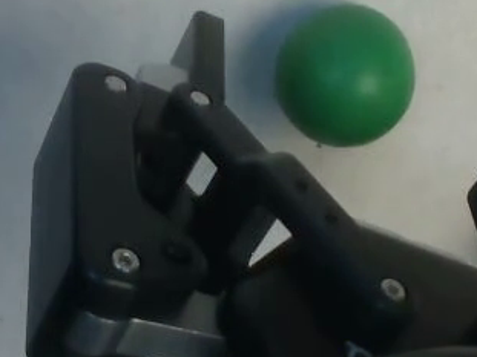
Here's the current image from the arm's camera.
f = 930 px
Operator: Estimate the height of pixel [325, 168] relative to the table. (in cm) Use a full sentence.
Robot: Pixel [325, 168] is 0 centimetres above the table.
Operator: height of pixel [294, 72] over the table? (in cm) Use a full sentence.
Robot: Pixel [294, 72] is 3 centimetres above the table.
